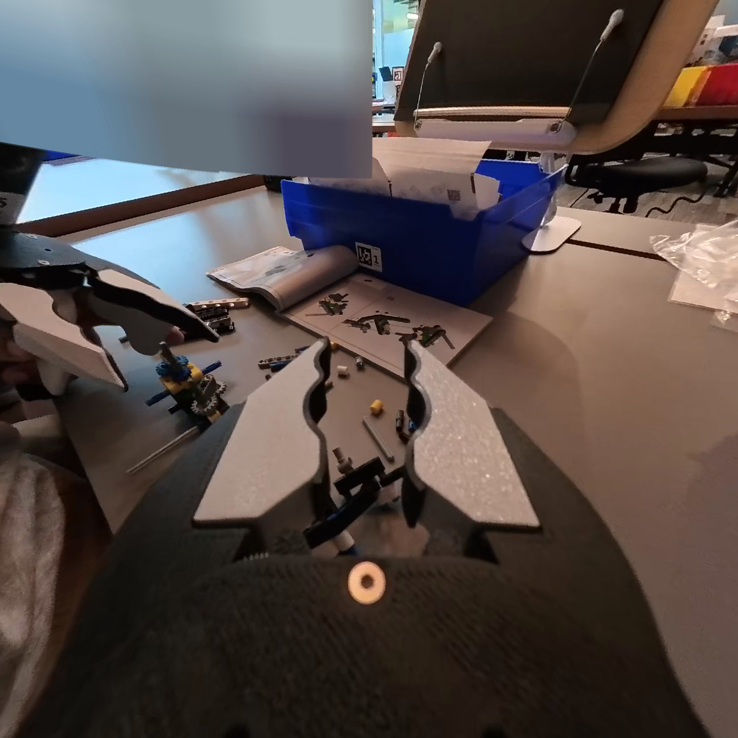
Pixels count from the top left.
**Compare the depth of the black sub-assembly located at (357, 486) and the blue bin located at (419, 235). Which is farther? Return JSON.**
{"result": "blue bin"}

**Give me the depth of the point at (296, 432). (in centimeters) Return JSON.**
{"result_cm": 8.3}

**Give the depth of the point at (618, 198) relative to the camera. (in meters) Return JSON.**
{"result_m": 1.810}

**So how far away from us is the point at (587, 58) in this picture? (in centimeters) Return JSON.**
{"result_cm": 30.8}

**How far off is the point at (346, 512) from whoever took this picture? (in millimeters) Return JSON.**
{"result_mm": 151}

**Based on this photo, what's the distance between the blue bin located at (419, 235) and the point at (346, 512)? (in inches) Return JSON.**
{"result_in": 10.4}

